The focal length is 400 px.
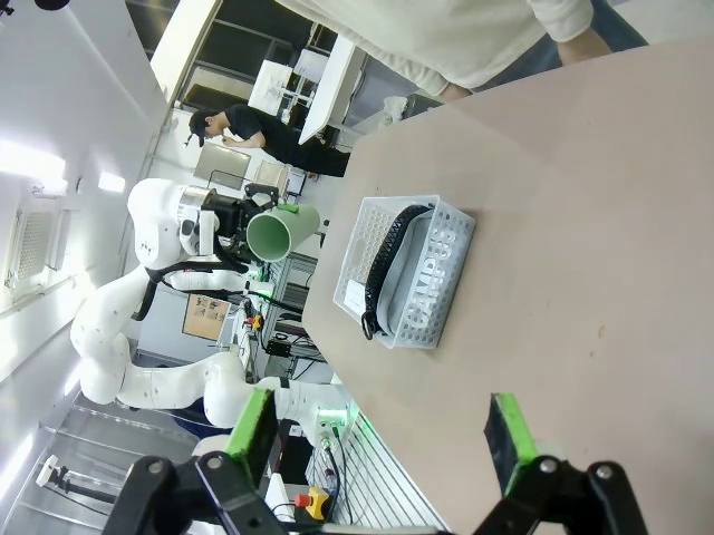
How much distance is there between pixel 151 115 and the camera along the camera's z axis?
15.426 feet

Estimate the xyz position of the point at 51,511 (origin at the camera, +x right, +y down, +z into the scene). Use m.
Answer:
(-2.985, 2.302, 2.606)

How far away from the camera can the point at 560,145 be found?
1.366 ft

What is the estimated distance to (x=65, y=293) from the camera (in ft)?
11.26

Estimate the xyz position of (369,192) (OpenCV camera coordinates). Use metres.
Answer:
(0.030, -0.203, 0.971)

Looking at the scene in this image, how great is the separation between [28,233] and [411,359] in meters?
3.21

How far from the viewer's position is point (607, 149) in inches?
13.73

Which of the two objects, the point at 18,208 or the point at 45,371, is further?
the point at 45,371

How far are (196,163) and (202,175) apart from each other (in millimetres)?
220

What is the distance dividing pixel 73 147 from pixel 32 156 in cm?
67.6

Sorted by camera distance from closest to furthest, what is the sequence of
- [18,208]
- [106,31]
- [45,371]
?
[18,208], [106,31], [45,371]

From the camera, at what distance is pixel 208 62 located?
5.71m

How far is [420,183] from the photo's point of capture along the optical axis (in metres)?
0.73

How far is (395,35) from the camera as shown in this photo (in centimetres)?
56.7

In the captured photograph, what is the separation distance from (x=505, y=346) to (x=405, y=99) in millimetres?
1976

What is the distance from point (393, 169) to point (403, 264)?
1.200 feet

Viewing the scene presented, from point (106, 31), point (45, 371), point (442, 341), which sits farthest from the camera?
point (45, 371)

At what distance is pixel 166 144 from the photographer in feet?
18.21

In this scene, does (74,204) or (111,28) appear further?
(74,204)

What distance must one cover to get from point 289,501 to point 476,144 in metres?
1.03

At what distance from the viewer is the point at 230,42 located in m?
5.52

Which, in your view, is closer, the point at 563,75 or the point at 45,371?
the point at 563,75

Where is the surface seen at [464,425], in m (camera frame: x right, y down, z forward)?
(0.132, 0.184, 0.463)
